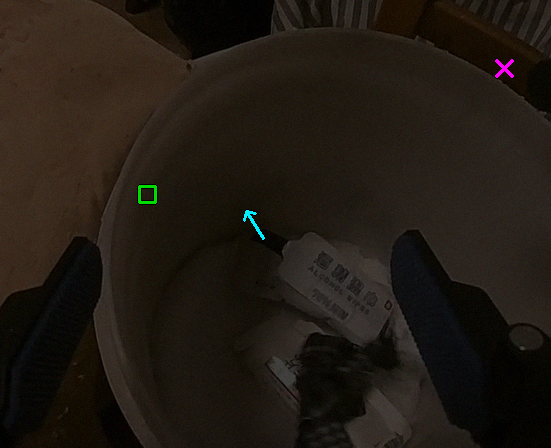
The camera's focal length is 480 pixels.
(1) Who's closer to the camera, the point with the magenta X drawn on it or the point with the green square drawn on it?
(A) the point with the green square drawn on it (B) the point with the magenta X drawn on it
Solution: (A)
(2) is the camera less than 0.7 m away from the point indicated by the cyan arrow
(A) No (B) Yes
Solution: (B)
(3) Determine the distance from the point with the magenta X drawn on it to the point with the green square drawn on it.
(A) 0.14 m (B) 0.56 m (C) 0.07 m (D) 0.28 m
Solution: (D)
